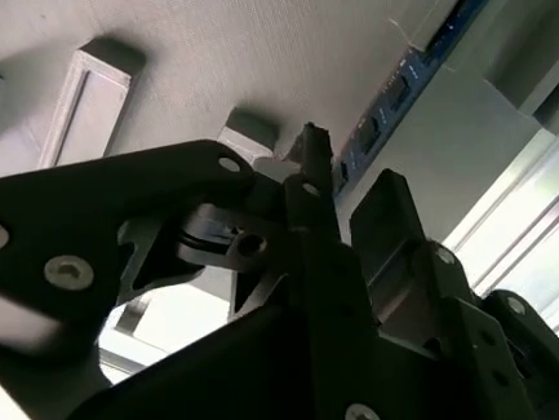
### How much more distant from the viewpoint is the spot at pixel (x=467, y=73) than the spot at pixel (x=461, y=278)? Use a full sentence.
How much farther the spot at pixel (x=467, y=73) is than the spot at pixel (x=461, y=278) from the camera: 37 mm.

### Determine whether the spot at pixel (x=424, y=153) or the spot at pixel (x=149, y=173) is closer to the camera. Use a full sentence.
The nearer to the camera, of the spot at pixel (x=424, y=153) and the spot at pixel (x=149, y=173), is the spot at pixel (x=149, y=173).

### What's the depth of the spot at pixel (x=517, y=418) in this frame? Use a full sentence.
The spot at pixel (x=517, y=418) sits 75 mm from the camera.

### Estimate the camera's range to the spot at pixel (x=149, y=411). Use a full sentence.
The spot at pixel (x=149, y=411) is at a depth of 61 mm.

